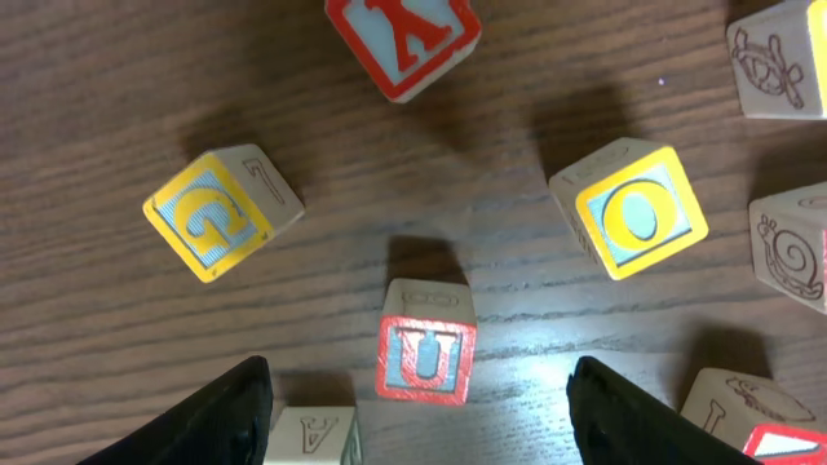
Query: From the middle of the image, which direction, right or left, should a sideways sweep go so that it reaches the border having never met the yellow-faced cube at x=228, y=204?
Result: Right.
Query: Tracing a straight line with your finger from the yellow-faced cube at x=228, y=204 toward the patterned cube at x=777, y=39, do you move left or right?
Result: Right.
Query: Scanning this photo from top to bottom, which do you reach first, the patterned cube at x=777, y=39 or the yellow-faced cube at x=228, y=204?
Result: The patterned cube.
